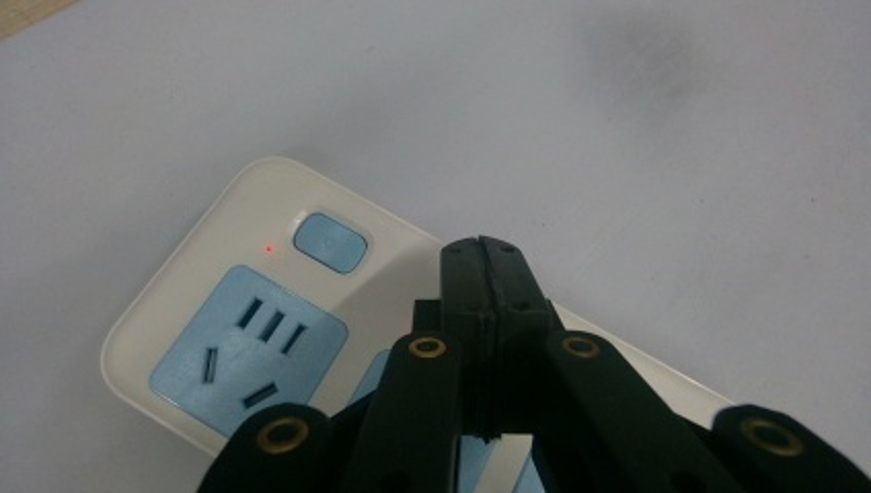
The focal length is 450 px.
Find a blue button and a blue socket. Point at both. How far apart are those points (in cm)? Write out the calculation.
Blue button: pixel (331, 241), depth ≈ 11.5 cm
Blue socket: pixel (247, 348), depth ≈ 10.4 cm
Gap across the image ≈ 3.1 cm
Depth gap = 11.5 - 10.4 = 1.1 cm
Distance = sqrt(gap across the image^2 + depth gap^2) = sqrt(3.1^2 + 1.1^2) = 3.3 cm
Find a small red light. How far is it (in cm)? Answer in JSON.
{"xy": [270, 247], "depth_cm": 11.2}
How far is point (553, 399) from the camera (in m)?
0.069
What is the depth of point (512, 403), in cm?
8.1
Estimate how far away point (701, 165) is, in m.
0.168
